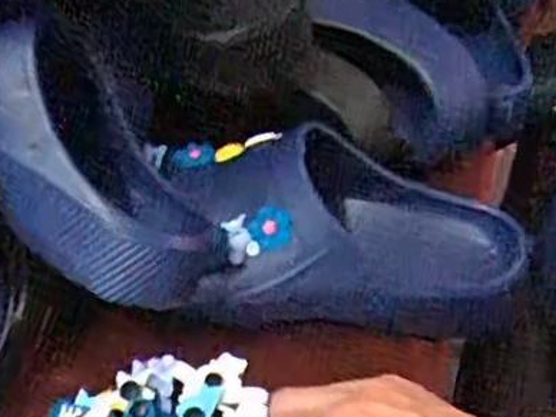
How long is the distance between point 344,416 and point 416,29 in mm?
432

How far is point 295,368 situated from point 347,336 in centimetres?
3.9

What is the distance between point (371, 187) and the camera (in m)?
0.523

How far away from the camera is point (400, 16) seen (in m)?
0.693

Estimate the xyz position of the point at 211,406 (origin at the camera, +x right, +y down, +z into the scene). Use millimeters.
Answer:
(-37, 108, 453)

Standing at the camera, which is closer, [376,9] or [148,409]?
[148,409]

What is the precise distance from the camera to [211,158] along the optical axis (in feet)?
1.714

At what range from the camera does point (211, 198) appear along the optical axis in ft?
1.627

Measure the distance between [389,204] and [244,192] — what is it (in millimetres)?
98

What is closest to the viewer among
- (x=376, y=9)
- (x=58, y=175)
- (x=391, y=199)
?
(x=58, y=175)

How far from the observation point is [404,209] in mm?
528

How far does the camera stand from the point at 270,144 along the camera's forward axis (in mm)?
503

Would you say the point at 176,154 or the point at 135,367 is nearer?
the point at 135,367

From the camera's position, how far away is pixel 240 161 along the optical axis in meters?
0.509

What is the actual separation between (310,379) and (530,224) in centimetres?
38.1

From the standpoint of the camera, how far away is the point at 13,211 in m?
0.421

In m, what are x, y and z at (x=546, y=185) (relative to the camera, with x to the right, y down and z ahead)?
(0.247, -0.021, 0.770)

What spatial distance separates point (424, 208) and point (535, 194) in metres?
0.287

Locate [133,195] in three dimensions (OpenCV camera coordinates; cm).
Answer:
(-8.4, -0.8, 48.3)

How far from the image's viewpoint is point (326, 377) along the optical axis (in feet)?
1.662

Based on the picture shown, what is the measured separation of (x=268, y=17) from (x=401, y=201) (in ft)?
0.507

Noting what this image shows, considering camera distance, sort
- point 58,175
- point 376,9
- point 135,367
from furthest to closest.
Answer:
point 376,9
point 135,367
point 58,175

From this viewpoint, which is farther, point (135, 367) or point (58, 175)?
point (135, 367)
